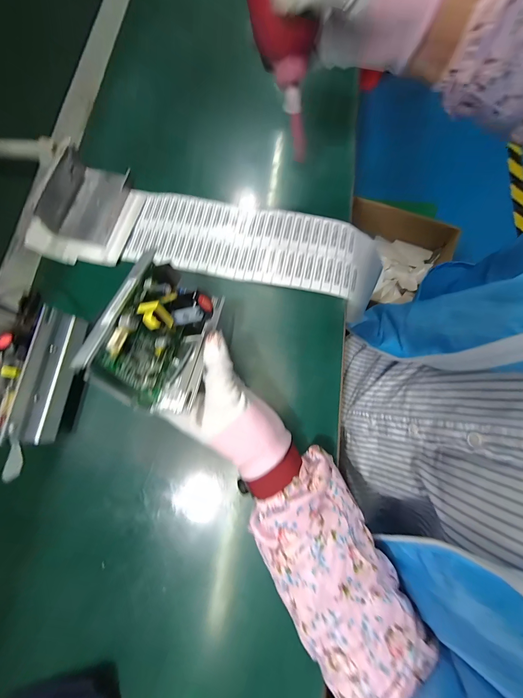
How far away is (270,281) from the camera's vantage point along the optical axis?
0.349 metres

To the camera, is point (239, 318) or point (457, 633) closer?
point (457, 633)

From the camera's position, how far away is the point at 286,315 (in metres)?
0.342

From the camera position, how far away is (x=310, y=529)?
0.726 feet

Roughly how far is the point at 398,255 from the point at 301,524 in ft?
3.314

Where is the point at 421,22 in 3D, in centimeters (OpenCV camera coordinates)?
(12.8, -26.2, 22.7)

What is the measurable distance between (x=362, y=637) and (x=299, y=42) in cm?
47.7

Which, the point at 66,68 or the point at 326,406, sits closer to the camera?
the point at 326,406

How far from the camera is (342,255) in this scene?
35.4 cm

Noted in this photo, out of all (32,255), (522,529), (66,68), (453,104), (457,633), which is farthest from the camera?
(66,68)

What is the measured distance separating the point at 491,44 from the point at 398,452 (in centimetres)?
37.0

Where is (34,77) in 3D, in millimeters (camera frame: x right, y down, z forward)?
(-985, -1176, 1230)

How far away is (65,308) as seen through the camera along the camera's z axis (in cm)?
35.0

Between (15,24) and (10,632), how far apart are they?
6.217 ft

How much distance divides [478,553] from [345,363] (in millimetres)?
333

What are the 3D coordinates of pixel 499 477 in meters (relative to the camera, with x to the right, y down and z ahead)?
(0.157, 0.085, 0.187)

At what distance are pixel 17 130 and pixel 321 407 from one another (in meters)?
1.799

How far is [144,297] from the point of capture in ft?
0.796

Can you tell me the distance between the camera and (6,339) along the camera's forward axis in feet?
0.900

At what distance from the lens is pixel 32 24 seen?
1.129 meters

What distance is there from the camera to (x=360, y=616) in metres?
0.214

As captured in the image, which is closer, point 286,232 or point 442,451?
point 442,451

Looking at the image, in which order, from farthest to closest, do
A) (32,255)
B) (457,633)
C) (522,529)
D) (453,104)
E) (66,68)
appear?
1. (66,68)
2. (32,255)
3. (453,104)
4. (457,633)
5. (522,529)
